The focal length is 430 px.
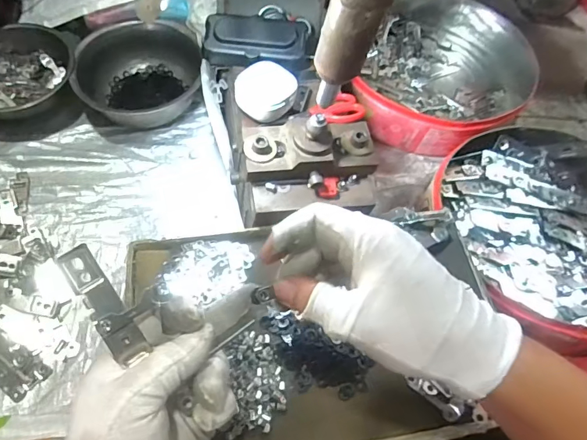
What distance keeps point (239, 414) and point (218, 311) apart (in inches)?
3.99

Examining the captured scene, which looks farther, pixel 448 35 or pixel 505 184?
pixel 448 35

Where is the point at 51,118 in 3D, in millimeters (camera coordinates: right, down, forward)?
(-302, -127, 496)

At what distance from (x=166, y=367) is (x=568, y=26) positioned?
2.657 ft

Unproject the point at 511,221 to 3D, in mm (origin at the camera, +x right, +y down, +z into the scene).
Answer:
(237, 2, 525)

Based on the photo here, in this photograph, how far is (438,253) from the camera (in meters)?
0.420

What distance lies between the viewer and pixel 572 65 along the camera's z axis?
0.723m

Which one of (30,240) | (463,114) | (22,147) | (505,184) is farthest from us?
(463,114)

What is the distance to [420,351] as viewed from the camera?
0.232 meters

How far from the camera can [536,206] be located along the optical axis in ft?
1.751

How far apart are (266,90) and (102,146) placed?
0.736 ft

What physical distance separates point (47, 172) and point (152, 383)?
363mm

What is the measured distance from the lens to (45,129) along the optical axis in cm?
49.1

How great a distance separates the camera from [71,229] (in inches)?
17.45

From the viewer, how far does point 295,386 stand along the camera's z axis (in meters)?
0.345

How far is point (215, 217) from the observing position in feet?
1.612

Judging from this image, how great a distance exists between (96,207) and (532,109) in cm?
58.8

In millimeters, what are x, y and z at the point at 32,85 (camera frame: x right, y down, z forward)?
(-328, -169, 497)

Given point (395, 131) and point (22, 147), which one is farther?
point (395, 131)

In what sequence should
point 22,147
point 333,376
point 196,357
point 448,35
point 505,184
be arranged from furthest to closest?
point 448,35 > point 505,184 > point 22,147 > point 333,376 > point 196,357

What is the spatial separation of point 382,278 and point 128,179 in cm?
35.2

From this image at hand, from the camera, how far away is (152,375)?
207 millimetres

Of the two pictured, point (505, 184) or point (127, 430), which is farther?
point (505, 184)
